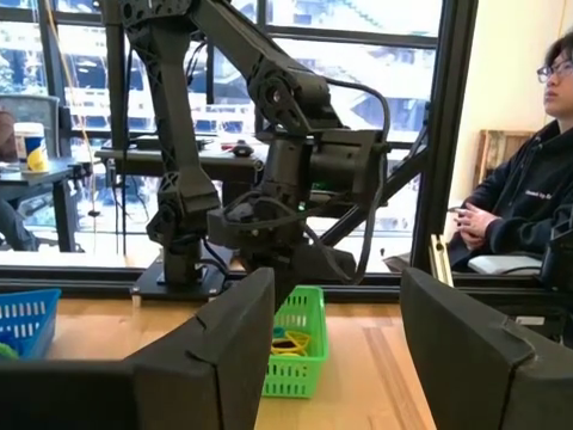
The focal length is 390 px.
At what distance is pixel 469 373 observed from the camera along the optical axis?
6.9 cm

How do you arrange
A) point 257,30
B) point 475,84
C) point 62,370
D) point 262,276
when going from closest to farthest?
point 62,370 < point 262,276 < point 257,30 < point 475,84

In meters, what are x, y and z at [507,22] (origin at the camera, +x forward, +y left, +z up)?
(2.613, -1.538, 1.339)

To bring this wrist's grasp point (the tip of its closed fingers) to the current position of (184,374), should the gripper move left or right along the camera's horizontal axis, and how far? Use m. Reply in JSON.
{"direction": "left", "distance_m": 0.026}

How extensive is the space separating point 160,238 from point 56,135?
2778 mm

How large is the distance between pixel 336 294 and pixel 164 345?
1.737ft

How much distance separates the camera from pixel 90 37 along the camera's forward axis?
282.1cm

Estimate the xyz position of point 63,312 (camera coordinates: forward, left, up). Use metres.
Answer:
(0.524, 0.298, -0.130)

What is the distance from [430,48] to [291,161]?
3018 millimetres

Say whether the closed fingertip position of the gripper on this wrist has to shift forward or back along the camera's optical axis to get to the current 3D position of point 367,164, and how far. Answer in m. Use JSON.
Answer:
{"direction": "forward", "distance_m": 0.252}

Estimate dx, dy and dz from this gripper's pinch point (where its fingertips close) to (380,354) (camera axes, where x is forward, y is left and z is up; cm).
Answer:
(34.8, -9.8, -14.7)

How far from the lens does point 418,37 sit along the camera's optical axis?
2.91 metres

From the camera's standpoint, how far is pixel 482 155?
2881 mm

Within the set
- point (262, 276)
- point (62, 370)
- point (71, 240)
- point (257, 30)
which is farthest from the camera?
point (71, 240)

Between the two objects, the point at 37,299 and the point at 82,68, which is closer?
the point at 37,299

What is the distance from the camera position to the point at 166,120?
1.699ft

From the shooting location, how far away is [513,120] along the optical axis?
9.177ft

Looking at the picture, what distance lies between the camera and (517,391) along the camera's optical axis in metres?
0.06

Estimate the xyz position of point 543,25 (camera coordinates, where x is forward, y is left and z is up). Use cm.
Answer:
(260.2, -178.6, 131.4)

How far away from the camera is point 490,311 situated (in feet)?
0.25

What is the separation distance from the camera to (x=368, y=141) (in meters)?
0.37

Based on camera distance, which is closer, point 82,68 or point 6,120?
point 6,120

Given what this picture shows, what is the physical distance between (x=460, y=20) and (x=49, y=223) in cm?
275.9

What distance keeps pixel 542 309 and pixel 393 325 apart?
0.838ft

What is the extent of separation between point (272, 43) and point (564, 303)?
573mm

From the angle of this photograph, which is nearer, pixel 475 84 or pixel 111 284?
pixel 111 284

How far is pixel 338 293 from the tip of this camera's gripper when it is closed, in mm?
481
